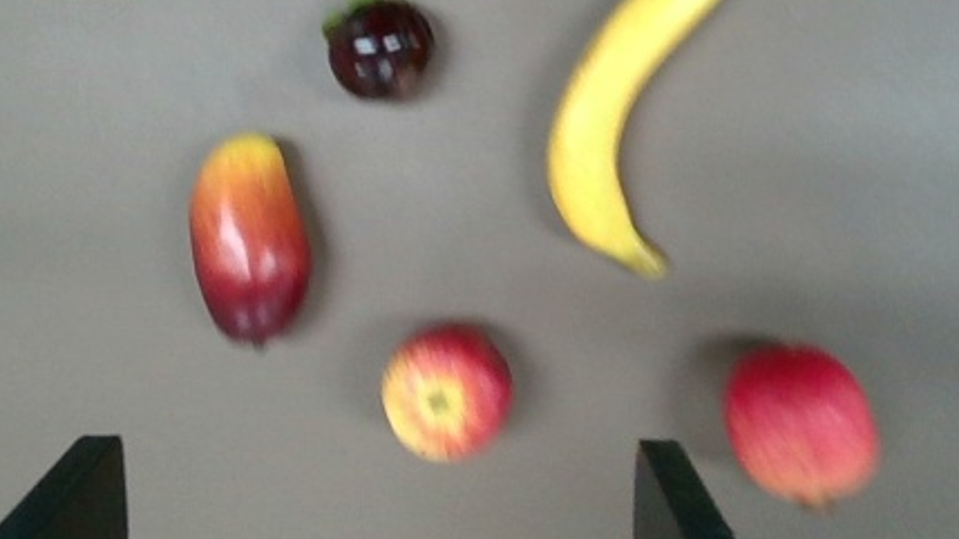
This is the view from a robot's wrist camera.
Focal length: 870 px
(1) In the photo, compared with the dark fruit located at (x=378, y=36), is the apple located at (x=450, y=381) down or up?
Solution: down
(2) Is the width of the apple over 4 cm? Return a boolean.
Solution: true
